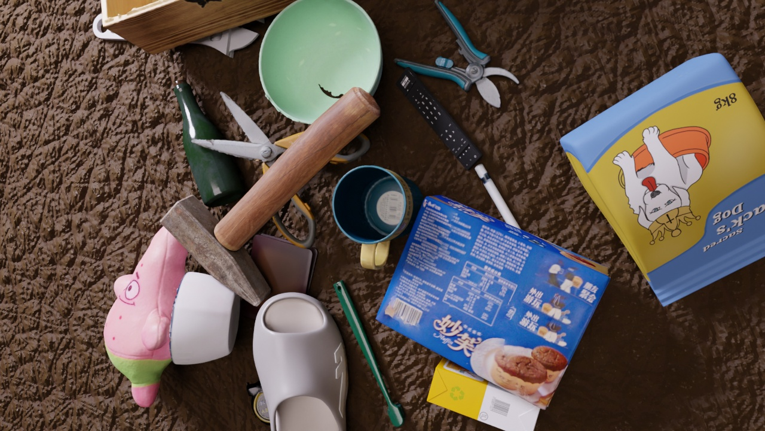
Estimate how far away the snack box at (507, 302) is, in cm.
60.2
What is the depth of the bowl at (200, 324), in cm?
69.5
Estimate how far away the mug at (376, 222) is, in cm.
62.8
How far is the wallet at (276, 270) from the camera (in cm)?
71.6
